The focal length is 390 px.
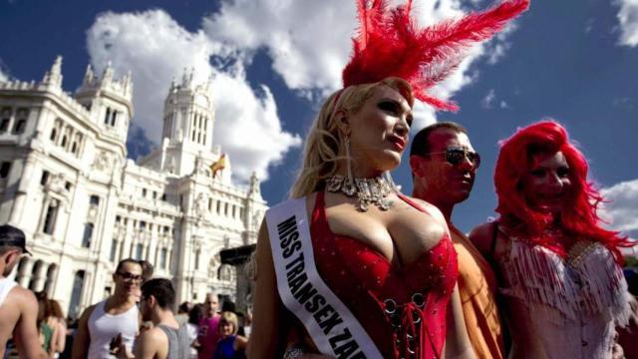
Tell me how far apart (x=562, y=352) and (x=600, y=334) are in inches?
11.3

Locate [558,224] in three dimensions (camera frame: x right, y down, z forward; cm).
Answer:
(153, 29, 250)

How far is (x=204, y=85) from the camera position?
67.1 meters

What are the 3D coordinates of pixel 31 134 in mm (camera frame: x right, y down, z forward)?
(-22267, -3512, 30359)

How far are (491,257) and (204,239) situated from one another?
47230mm

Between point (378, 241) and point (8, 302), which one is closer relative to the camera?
point (378, 241)

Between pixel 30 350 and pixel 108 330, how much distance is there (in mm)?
1071

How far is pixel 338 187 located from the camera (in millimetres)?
1788

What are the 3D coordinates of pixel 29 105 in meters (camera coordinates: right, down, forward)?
(-23.17, -5.94, 31.38)

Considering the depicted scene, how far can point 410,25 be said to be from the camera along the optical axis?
82.4 inches

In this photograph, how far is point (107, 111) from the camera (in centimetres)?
4138

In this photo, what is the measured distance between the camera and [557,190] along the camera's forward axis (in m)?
2.41

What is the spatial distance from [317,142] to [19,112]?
3840 cm

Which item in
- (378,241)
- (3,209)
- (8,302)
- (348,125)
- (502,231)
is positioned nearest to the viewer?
(378,241)

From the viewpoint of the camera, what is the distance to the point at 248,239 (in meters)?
51.2

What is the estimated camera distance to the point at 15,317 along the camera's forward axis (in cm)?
345

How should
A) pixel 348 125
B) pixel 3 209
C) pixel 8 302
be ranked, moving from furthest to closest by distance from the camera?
1. pixel 3 209
2. pixel 8 302
3. pixel 348 125

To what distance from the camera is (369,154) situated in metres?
1.83

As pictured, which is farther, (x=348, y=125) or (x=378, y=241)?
(x=348, y=125)

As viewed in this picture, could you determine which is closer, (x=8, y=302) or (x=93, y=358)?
(x=8, y=302)

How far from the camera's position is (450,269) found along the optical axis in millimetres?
1626

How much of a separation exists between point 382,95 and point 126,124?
4556 centimetres

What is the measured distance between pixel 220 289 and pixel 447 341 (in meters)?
47.3
